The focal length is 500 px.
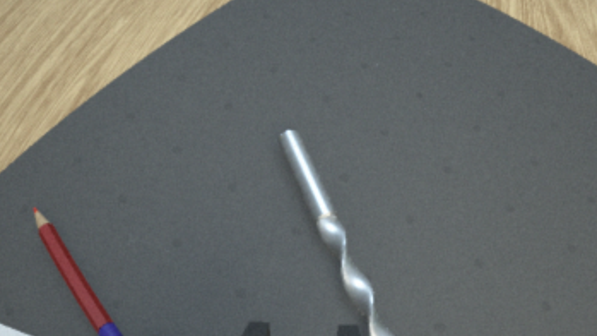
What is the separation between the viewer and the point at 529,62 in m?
0.314

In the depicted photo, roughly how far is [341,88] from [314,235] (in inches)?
3.90

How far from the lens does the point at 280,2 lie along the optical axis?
339 millimetres

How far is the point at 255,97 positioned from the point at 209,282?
11.4 cm

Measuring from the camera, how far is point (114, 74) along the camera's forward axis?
0.965 ft

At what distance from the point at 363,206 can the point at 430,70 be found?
0.113 meters

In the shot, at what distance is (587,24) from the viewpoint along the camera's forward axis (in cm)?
35.9

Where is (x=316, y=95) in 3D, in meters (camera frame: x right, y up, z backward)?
(0.009, 0.041, -0.283)

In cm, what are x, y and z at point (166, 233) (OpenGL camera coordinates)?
(-6.2, -3.0, -22.6)

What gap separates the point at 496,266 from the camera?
8.64 inches

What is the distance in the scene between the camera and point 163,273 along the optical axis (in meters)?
0.214

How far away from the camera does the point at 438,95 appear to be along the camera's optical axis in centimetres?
28.8

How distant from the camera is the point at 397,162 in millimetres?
255
